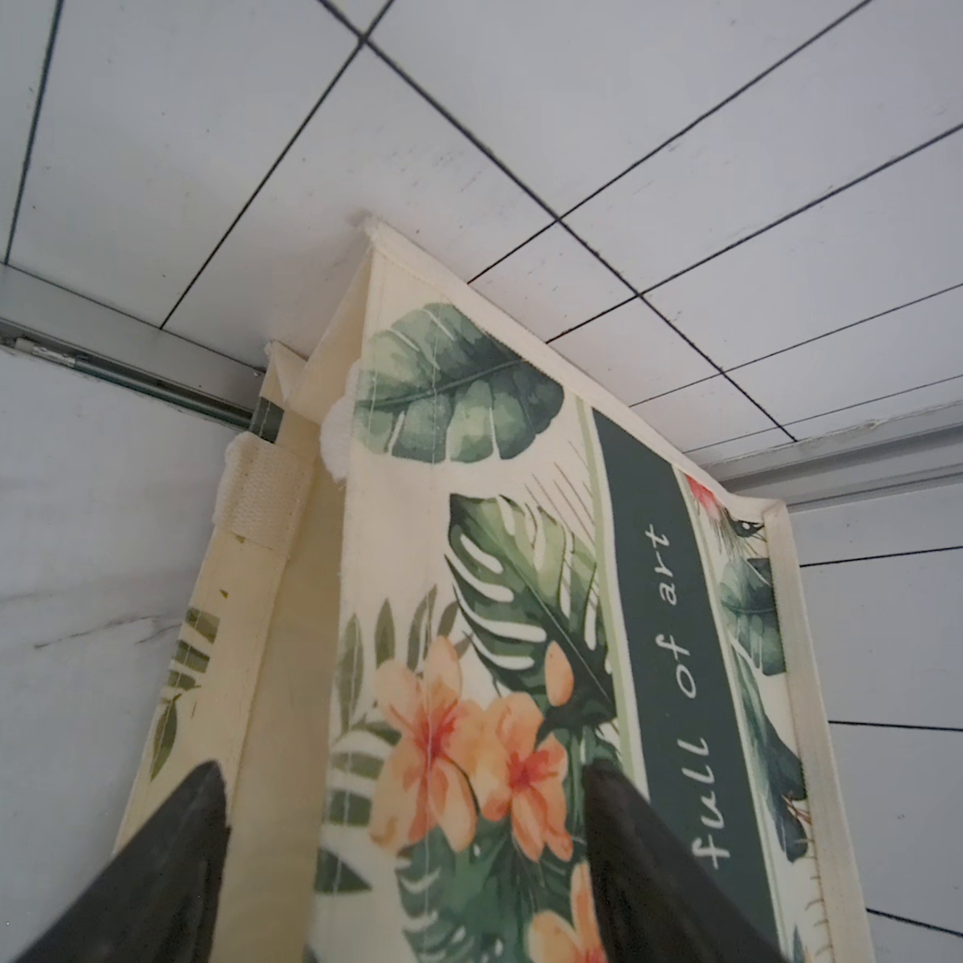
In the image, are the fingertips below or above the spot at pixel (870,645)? Below.
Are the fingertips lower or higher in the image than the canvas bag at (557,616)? Lower.
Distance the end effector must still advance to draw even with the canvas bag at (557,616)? 0.066 m.
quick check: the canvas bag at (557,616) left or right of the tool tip Right.
